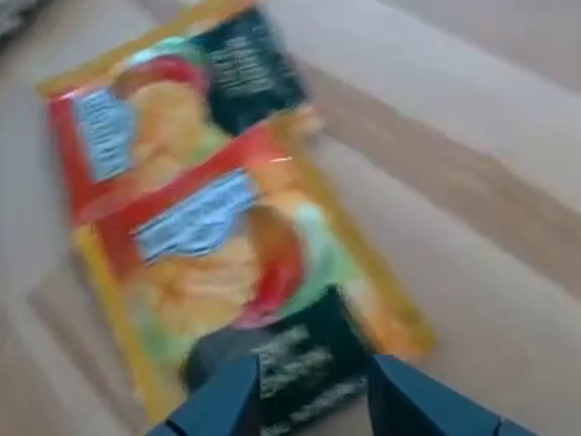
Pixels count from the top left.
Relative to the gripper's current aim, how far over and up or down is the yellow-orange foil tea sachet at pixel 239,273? Left: 1.9 cm / up: 1.3 cm.
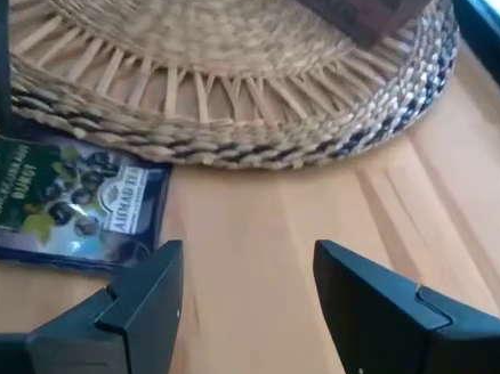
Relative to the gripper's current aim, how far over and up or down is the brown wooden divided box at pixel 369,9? Right: 8.0 cm / up: 8.2 cm.
